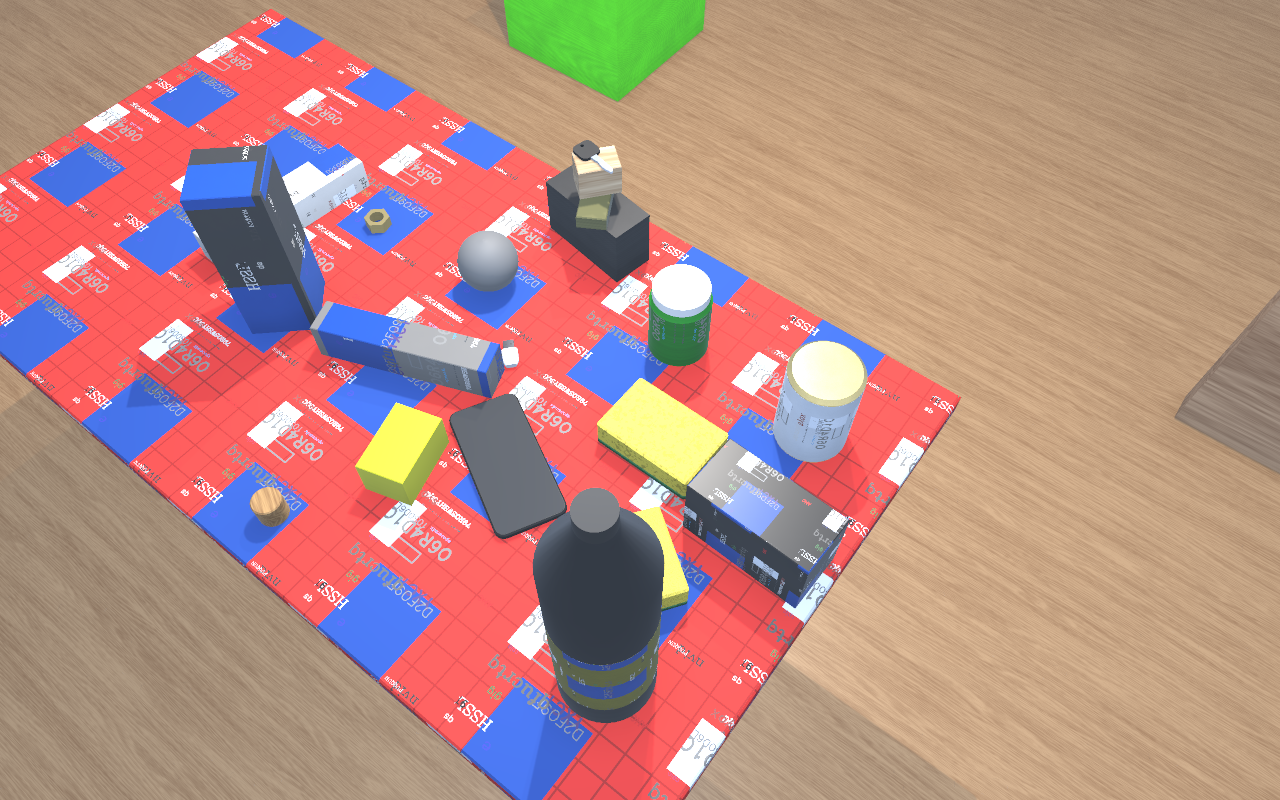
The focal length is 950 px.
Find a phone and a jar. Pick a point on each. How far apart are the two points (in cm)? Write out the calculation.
Phone: at (507, 466), depth ≈ 92.8 cm
Jar: at (679, 315), depth ≈ 93.1 cm
Offset across the image ≈ 22.4 cm
Depth offset = 93.1 - 92.8 = 0.3 cm
Straight-line distance = √(offset across the image² + depth offset²) = √(22.4² + 0.3²) = 22.4 cm
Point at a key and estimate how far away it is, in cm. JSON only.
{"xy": [591, 153], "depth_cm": 99.6}
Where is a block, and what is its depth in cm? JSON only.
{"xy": [597, 244], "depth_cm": 104.9}
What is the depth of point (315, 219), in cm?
111.6
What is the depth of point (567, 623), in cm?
61.6
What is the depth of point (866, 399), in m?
0.98
